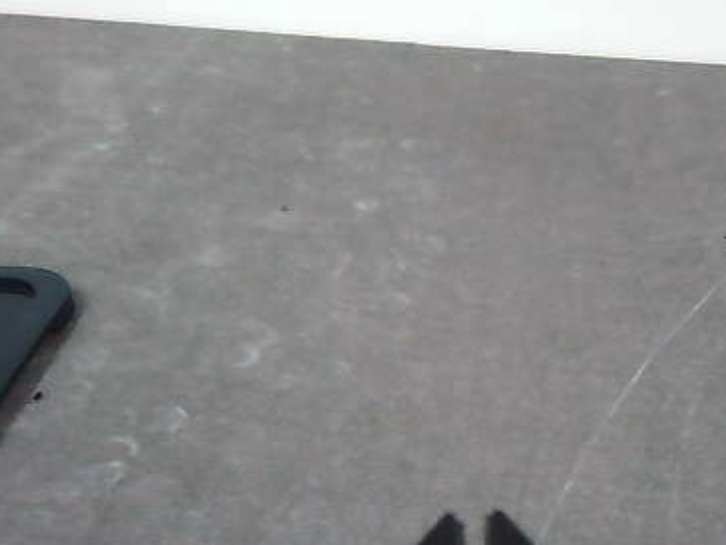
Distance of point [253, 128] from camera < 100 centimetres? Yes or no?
Yes.

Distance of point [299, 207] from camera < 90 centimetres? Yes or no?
Yes.

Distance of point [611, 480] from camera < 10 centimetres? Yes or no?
No.

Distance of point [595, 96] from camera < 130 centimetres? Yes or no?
Yes.

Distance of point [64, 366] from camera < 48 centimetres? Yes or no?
Yes.

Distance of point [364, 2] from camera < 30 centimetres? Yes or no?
No.

